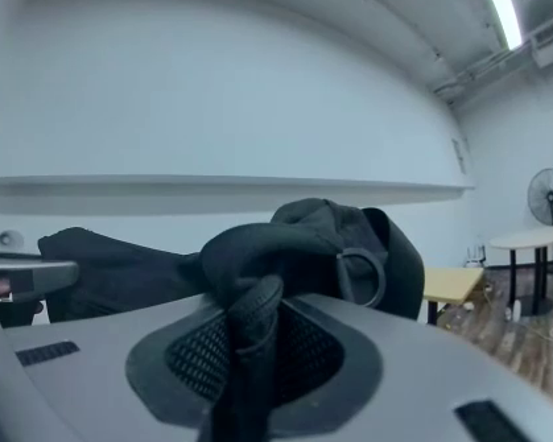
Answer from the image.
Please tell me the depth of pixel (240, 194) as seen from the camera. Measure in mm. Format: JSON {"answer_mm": 990}
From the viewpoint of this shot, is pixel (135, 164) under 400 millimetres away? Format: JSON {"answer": false}
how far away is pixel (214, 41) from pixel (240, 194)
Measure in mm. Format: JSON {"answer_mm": 918}
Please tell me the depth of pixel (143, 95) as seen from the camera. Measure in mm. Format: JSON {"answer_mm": 666}
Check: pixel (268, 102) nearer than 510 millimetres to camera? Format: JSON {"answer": false}
